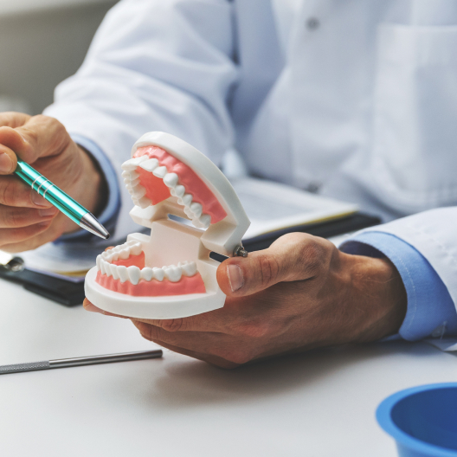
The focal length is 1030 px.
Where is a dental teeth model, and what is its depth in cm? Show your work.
Position in the image: (169, 243)
Opposite edges: (145, 316), (194, 149)
Size in pixels = √((194 − 145)² + (316 − 149)²) = 174 px
Physical size ≈ 10.0 cm
Distance from the camera = focal length × physical size / size in pixels = 1030 × 10.0 / 174 = 59.2 cm
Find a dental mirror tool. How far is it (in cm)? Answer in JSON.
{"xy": [43, 363], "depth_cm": 65.4}
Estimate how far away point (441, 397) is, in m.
0.54
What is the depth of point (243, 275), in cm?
58.4
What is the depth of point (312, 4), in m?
0.98
